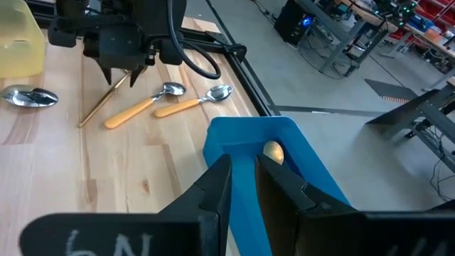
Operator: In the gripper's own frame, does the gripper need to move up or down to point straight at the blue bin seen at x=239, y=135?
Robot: You'd move down.
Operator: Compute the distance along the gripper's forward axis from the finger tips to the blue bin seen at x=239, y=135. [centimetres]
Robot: That'd be 30.0 centimetres.
